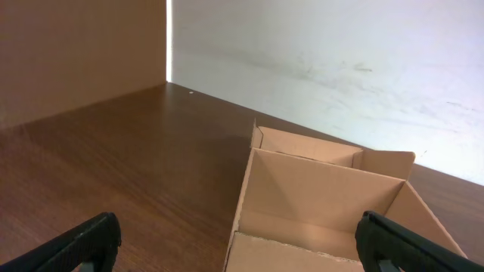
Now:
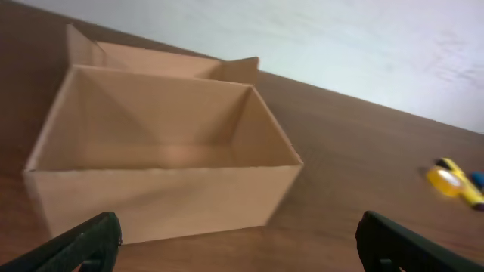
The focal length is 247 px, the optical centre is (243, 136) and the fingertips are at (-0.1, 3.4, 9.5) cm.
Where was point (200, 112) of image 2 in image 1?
[346, 198]
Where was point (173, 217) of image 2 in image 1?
out of view
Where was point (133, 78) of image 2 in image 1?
[294, 163]
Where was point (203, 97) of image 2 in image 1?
[352, 184]
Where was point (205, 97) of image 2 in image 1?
[354, 185]
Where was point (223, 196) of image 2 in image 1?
out of view
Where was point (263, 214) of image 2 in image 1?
out of view
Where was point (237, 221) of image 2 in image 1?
out of view
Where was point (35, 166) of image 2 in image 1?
[237, 228]
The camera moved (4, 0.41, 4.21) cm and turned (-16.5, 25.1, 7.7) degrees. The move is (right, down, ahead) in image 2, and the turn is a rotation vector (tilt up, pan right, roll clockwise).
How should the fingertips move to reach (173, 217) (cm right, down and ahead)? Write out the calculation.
In image 1: out of view, so can't triangulate
Depth ≈ 21.0 cm
Right of the camera = (x - centre x) * depth / focal length = (173 - 243) * 21.0 / 247 = -6.0 cm
Down from the camera = (y - centre y) * depth / focal length = (217 - 136) * 21.0 / 247 = 6.9 cm
From the fingertips = (right, down, depth) - fingertips = (-6.0, 6.9, 21.0) - (-0.1, 3.4, 9.5) = (-5.9, 3.5, 11.5) cm
Between the fingers? no
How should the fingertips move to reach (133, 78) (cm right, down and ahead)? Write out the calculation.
In image 1: (294, 163)
Lens distortion: small
With the camera's turn undone = (294, 163) rotated by (16.5, -25.1, -7.7) degrees = (182, 91)
Shift in x = 182 - 133 = 49 px
Pixels from centre = 182 - 243 = -61 px
Depth = (focal length * move right - pixels from centre * move ahead) / shift = (247 * 4 - (-61) * 4.21) / 49 = (988 - (-256.81)) / 49 = 1244.81 / 49 = 25.4 cm
Right of the camera = (x - centre x) * depth / focal length = (133 - 243) * 25.4 / 247 = -11.3 cm
Down from the camera = (y - centre y) * depth / focal length = (78 - 136) * 25.4 / 247 = -6.0 cm
From the fingertips = (right, down, depth) - fingertips = (-11.3, -6.0, 25.4) - (-0.1, 3.4, 9.5) = (-11.2, -9.4, 15.9) cm
Between the fingers? no
